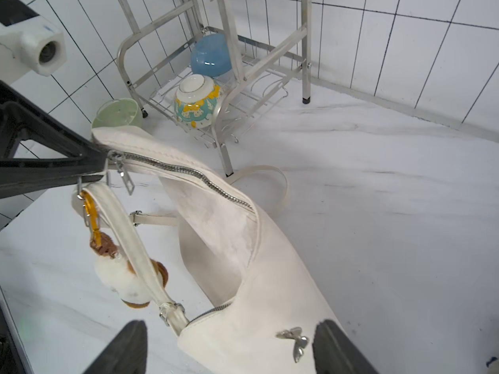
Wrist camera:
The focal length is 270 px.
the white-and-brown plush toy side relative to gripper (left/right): left
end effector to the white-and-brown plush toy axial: 111 millimetres
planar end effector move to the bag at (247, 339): right: 11 millimetres, down: 106 millimetres
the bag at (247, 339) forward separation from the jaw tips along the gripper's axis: 71 millimetres
